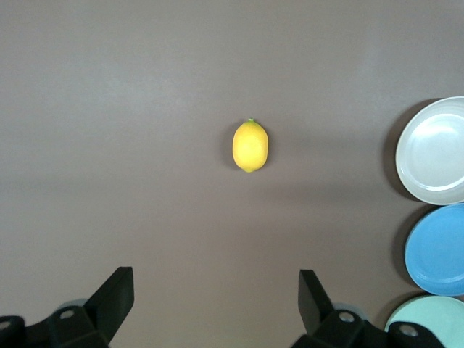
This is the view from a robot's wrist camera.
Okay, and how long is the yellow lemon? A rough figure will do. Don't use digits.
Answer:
nine centimetres
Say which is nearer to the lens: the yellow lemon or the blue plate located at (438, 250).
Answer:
the yellow lemon
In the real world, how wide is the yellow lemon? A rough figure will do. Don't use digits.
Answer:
six centimetres
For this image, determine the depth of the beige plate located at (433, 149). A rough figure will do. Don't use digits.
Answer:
fifty-two centimetres
